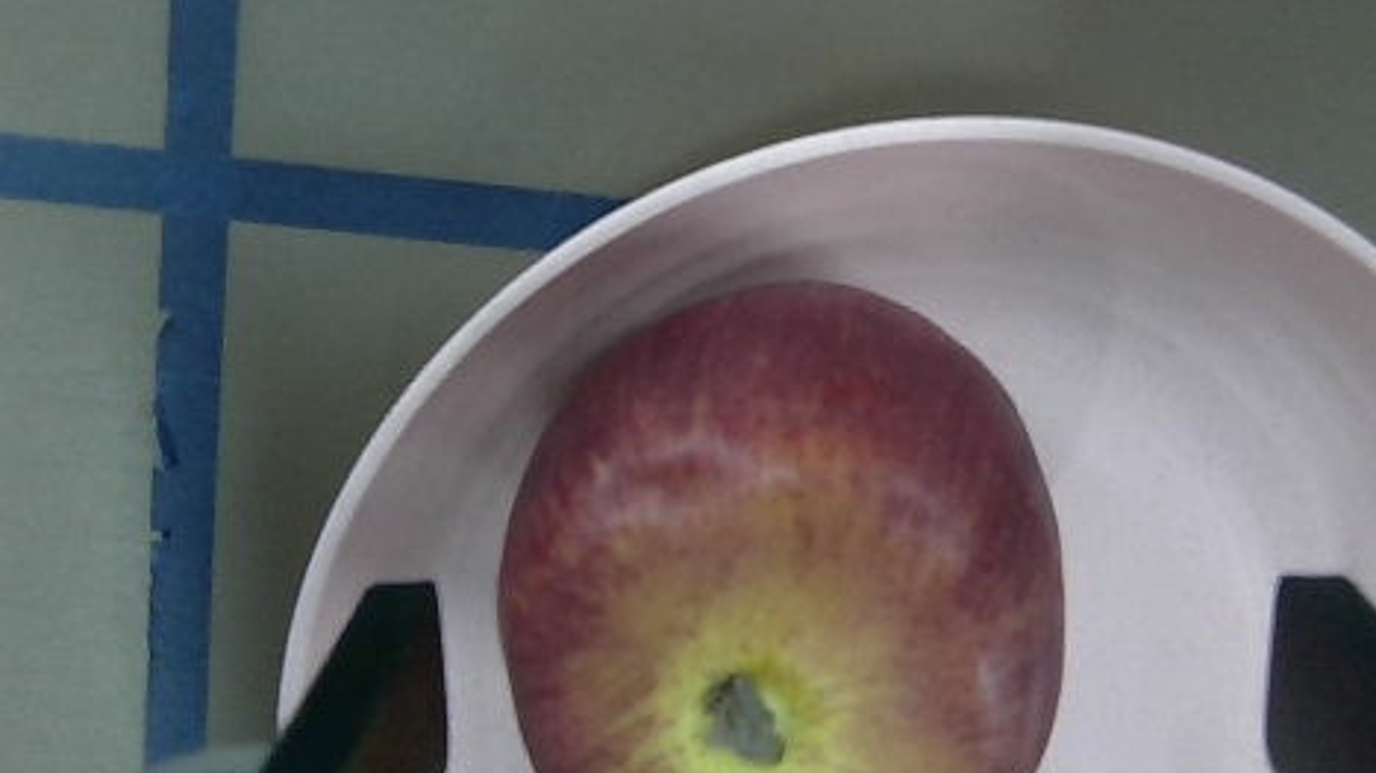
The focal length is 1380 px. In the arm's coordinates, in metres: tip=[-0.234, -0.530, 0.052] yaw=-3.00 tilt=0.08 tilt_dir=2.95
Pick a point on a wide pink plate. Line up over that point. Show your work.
Wide pink plate: at (1248, 401)
Spot straight below the gripper: (852, 619)
Error right in the picture ~ 0.069 m
Error up in the picture ~ 0.006 m
Picture right, in the arm's axes = (cos(yaw), sin(yaw)) = (cos(-3.00), sin(-3.00)) = (-0.990, -0.141)
Picture up, in the arm's axes = (-sin(yaw), cos(yaw)) = (0.141, -0.990)
Move = error right * picture right + error up * picture up = 0.069 * (-0.990, -0.141) + 0.006 * (0.141, -0.990) = (-0.067, -0.016) m
New position = tip + move = (-0.234, -0.530) + (-0.067, -0.016) = (-0.301, -0.546) m
Length of the move = sqrt((-0.067)**2 + (-0.016)**2) = 0.069 m
Lined up before the move (within 0.02 m)? 0.069 >= 0.02, so no
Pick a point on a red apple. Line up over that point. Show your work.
Red apple: at (783, 562)
Spot straight below the gripper: (852, 619)
Error right in the picture ~ -0.009 m
Error up in the picture ~ 0.009 m
Picture right, in the arm's axes = (cos(yaw), sin(yaw)) = (cos(-3.00), sin(-3.00)) = (-0.990, -0.141)
Picture up, in the arm's axes = (-sin(yaw), cos(yaw)) = (0.141, -0.990)
Move = error right * picture right + error up * picture up = -0.009 * (-0.990, -0.141) + 0.009 * (0.141, -0.990) = (0.010, -0.008) m
New position = tip + move = (-0.234, -0.530) + (0.010, -0.008) = (-0.224, -0.538) m
Length of the move = sqrt(0.010**2 + (-0.008)**2) = 0.013 m
Lined up before the move (within 0.02 m)? 0.013 < 0.02, so yes
